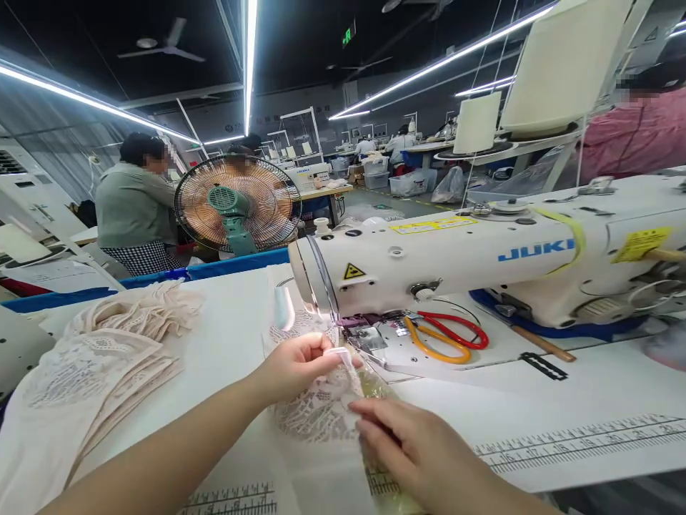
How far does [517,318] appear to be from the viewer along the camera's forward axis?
0.39 m

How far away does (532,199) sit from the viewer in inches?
11.97

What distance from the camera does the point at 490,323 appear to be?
0.40 m

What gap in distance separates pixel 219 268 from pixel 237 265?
0.06 meters

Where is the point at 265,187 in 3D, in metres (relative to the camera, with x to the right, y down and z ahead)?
(-0.316, -0.378, 0.866)

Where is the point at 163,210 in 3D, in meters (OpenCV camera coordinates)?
(-1.025, -0.362, 1.113)

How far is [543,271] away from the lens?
0.27m

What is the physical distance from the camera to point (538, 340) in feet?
1.21

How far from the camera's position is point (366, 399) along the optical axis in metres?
0.23

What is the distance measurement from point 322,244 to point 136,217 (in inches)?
52.82

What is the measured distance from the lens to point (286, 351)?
0.785 ft

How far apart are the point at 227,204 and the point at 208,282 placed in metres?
0.33

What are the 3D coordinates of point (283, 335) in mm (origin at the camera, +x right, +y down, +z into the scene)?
(-102, 175, 369)

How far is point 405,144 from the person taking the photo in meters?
4.18

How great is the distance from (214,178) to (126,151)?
22.51 inches

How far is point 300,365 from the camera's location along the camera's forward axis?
0.23 m

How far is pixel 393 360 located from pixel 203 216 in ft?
2.91
